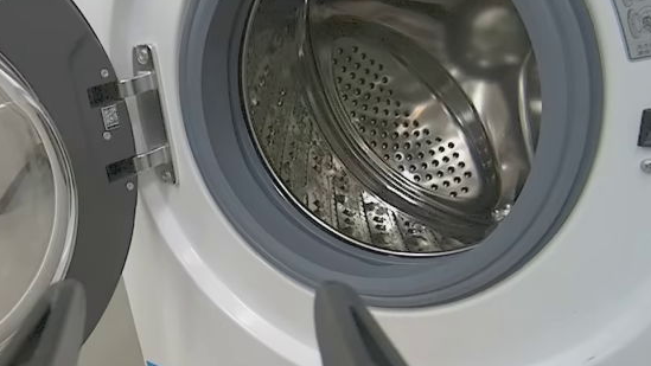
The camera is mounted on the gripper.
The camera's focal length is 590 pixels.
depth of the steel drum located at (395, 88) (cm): 81
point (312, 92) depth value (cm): 86
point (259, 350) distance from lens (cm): 57
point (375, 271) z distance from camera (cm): 52
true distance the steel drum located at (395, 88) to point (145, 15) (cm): 38
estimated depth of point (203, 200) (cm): 57
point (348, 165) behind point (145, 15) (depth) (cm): 32
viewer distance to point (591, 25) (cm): 37
